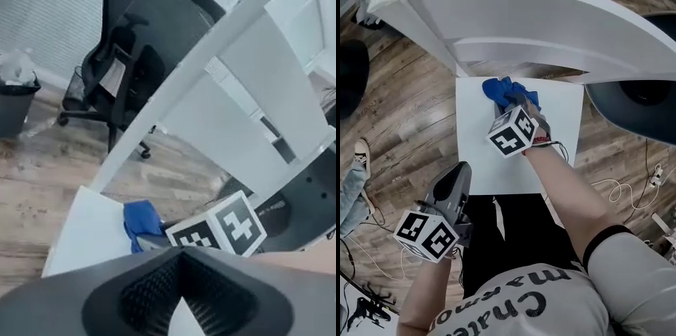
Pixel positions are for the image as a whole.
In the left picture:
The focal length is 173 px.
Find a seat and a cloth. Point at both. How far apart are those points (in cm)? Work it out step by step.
Seat: pixel (83, 234), depth ≈ 24.8 cm
Cloth: pixel (144, 220), depth ≈ 29.1 cm
Difference across the image ≈ 9.5 cm
Depth difference = 29.1 − 24.8 = 4.3 cm
Total distance = √(difference across the image² + depth difference²) = √(9.5² + 4.3²) = 10.4 cm
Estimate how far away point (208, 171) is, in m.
2.08
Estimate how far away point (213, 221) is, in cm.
16.0
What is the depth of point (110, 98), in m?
0.75
